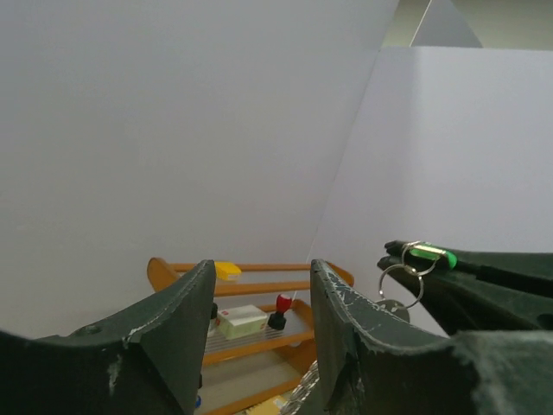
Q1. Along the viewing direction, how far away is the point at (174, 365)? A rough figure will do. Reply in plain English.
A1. Around 86mm.

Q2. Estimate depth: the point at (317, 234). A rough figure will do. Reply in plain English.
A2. 1001mm or so.

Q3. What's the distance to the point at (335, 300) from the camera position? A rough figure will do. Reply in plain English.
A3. About 96mm from the camera.

